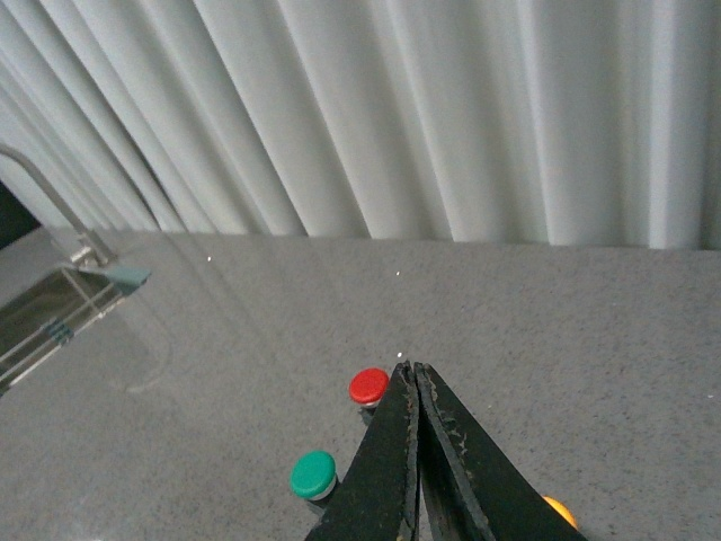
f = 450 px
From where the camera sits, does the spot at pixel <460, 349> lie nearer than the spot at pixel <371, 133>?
yes
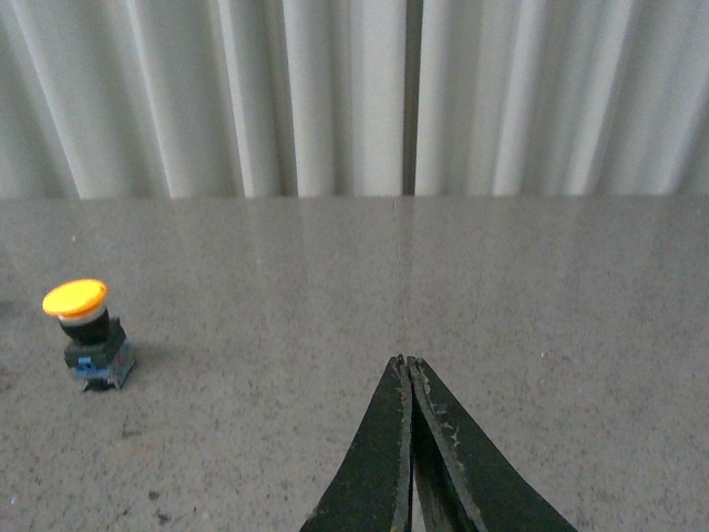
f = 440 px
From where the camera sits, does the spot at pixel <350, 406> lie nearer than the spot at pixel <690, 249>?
yes
